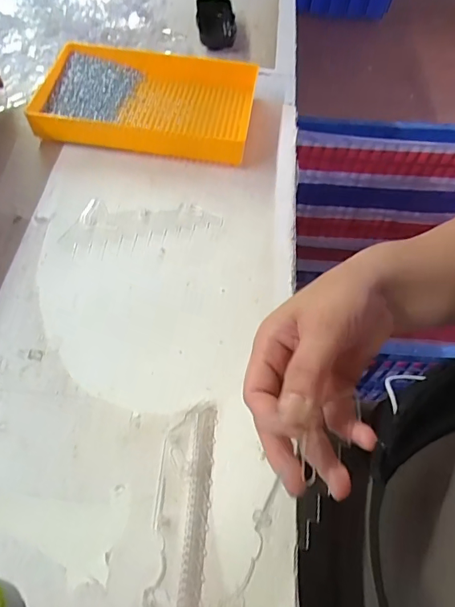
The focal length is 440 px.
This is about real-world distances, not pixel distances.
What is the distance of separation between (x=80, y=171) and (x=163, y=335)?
0.222 m

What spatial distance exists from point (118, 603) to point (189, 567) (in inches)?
1.91

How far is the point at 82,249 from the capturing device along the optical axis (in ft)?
1.402

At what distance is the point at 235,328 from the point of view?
0.391m

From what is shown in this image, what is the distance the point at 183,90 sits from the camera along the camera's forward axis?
534 mm

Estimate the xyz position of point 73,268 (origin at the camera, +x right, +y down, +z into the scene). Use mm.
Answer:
(-145, -33, 413)

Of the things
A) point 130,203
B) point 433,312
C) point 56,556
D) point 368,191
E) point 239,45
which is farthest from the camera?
point 368,191

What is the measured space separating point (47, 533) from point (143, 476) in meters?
0.073

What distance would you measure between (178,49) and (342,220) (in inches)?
31.51

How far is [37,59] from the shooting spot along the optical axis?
1.869ft

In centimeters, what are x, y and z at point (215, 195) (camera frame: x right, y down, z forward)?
(-1.3, -11.4, 46.9)

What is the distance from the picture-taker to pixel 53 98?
505 millimetres

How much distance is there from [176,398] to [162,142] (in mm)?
276

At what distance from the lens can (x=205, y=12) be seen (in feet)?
2.131

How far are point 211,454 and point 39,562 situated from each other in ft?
0.440

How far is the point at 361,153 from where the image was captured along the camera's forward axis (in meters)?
1.112

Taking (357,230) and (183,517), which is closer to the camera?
(183,517)

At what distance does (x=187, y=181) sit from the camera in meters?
0.471

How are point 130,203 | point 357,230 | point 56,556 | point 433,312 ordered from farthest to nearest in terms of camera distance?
point 357,230, point 130,203, point 433,312, point 56,556

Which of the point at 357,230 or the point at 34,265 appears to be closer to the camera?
the point at 34,265

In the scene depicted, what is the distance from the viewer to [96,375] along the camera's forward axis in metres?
0.359

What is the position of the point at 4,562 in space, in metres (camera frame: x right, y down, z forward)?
(-0.146, 0.170, 0.284)

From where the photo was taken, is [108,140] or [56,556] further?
[108,140]
